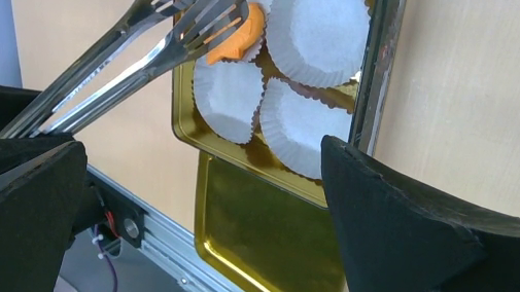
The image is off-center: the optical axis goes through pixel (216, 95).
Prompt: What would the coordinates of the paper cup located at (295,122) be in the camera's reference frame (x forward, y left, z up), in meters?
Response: (0.343, -0.067, -0.023)

